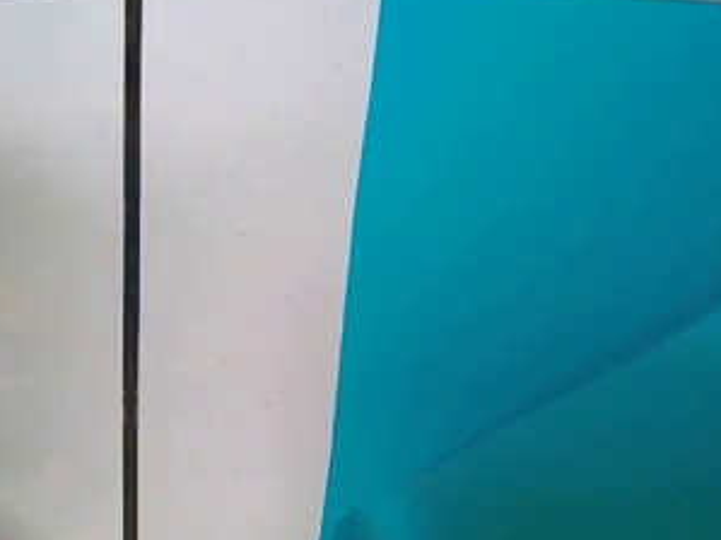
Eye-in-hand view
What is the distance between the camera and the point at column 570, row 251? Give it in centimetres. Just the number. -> 7.4
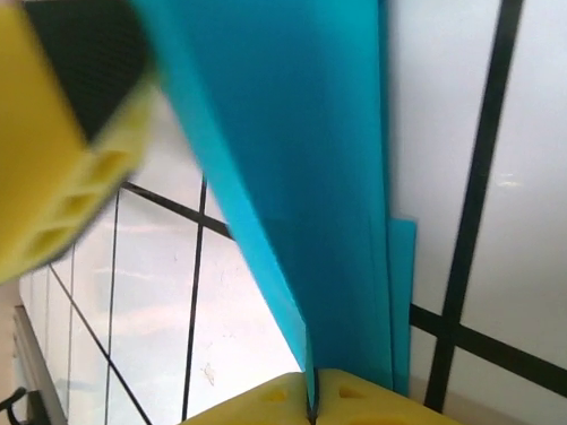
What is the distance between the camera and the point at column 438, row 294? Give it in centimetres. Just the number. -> 7.8
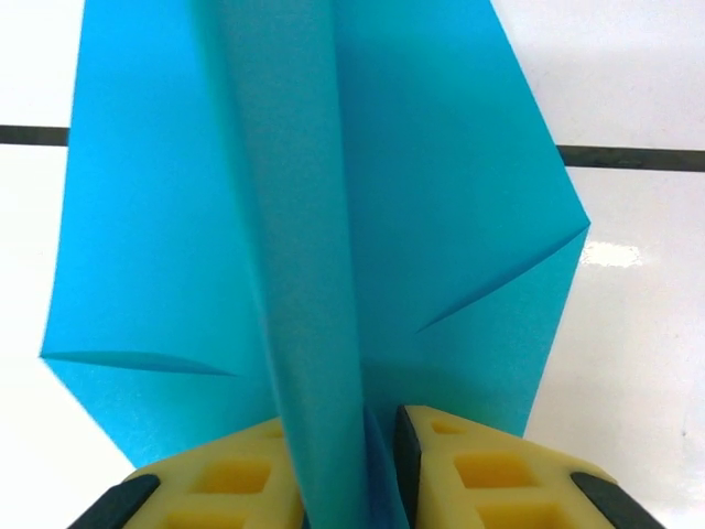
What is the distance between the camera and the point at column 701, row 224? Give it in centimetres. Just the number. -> 8.4
